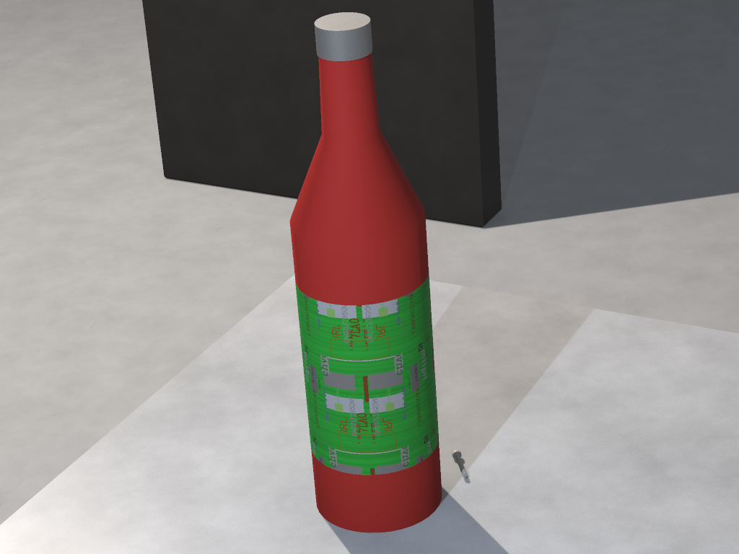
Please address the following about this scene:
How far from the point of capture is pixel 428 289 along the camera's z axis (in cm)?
109.3

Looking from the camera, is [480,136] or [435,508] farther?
[480,136]

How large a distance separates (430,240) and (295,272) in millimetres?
1802

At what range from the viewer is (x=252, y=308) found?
8.936 ft

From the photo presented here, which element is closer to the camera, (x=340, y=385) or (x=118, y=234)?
(x=340, y=385)

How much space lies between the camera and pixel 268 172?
3.054 m

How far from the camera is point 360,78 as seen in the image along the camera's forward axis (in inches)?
40.62

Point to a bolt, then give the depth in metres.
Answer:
(457, 456), 1.191 metres

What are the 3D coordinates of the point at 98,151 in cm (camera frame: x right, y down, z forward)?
(-46.1, -21.3, 328.6)

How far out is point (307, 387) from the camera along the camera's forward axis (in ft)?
3.657

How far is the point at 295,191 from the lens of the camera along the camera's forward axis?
304.5 cm

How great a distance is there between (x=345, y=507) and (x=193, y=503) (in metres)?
0.102

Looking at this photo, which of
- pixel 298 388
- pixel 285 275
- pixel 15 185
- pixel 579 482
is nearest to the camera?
pixel 579 482

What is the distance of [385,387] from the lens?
1088mm

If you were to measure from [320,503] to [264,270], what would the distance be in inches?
66.70

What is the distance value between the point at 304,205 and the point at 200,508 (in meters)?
0.217

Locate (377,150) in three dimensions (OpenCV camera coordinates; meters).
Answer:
(0.004, -0.069, 1.050)

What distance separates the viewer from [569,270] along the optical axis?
276.2 cm
